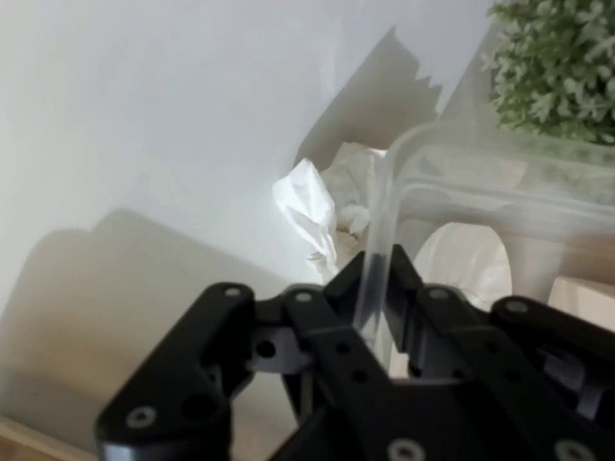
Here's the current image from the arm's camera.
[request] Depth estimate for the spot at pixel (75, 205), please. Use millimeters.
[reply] I'd estimate 250 millimeters.
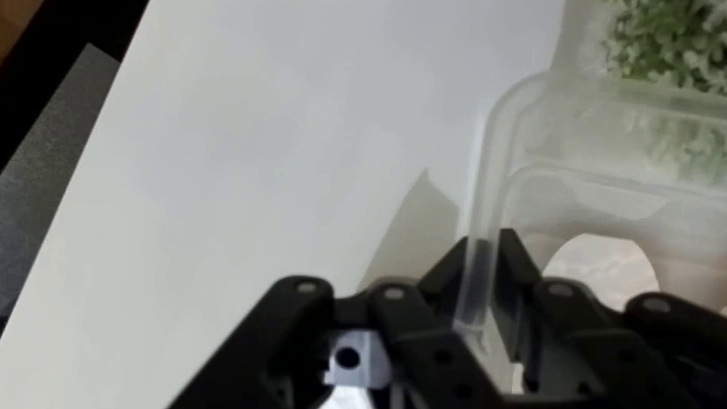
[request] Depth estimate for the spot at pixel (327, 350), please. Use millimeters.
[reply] I'd estimate 107 millimeters.
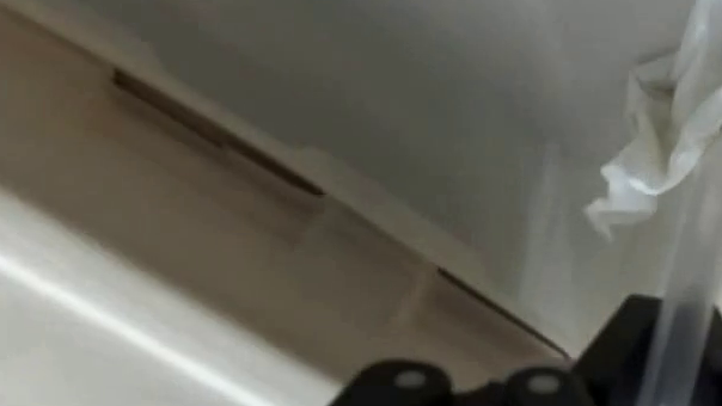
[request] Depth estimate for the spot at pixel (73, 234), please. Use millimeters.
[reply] I'd estimate 192 millimeters.
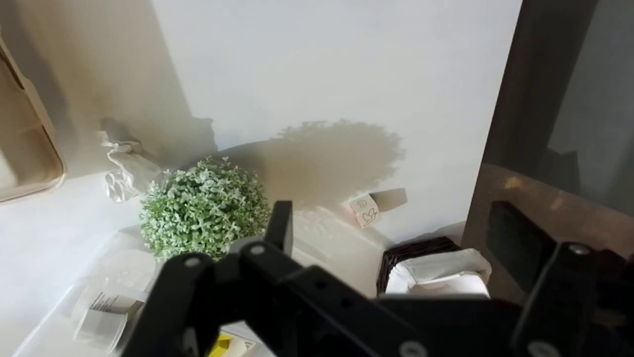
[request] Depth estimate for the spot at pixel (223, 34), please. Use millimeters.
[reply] I'd estimate 361 millimeters.
